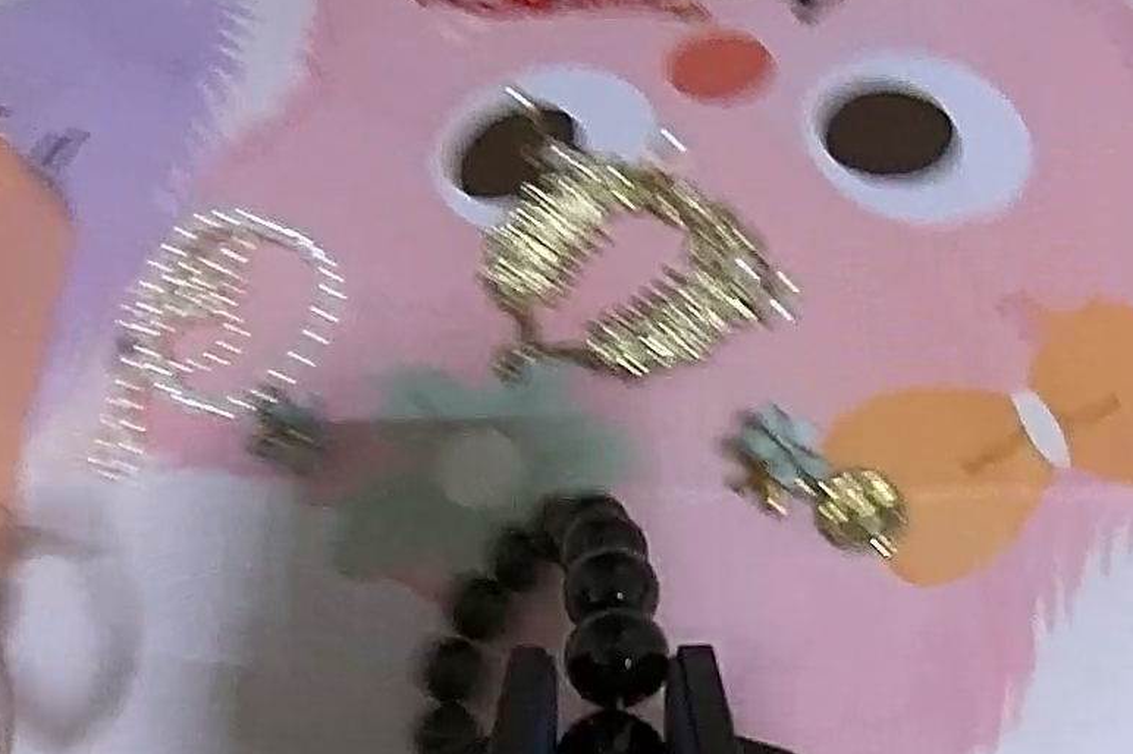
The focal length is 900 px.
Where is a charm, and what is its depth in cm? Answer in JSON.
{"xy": [780, 464], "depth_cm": 20.8}
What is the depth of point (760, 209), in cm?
24.0
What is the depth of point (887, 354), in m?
0.215
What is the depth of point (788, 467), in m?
0.207
